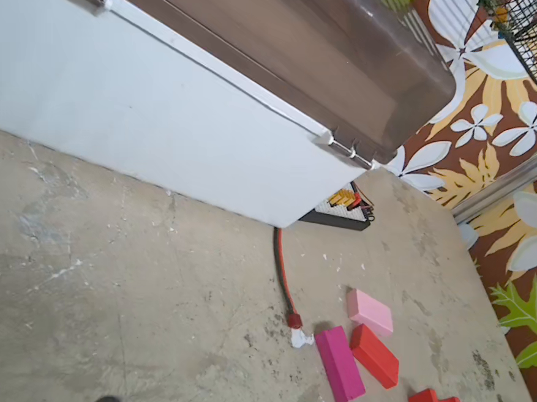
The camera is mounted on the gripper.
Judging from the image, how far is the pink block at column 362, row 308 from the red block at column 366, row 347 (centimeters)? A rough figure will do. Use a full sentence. Measured point to point, the pink block at column 362, row 308 and the red block at column 366, row 347 are 4cm apart.
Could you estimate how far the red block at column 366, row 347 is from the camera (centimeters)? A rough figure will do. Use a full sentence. The range from the camera to the red block at column 366, row 347 is 41cm.
